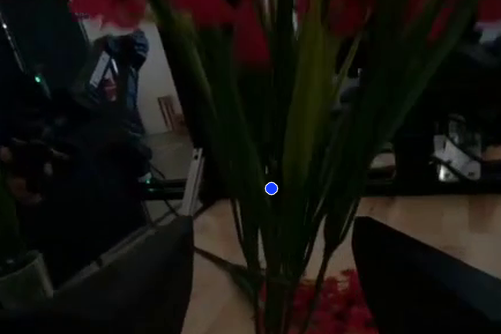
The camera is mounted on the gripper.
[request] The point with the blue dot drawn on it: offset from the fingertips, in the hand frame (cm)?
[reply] left 0.1 centimeters / up 1.0 centimeters / forward 0.9 centimeters
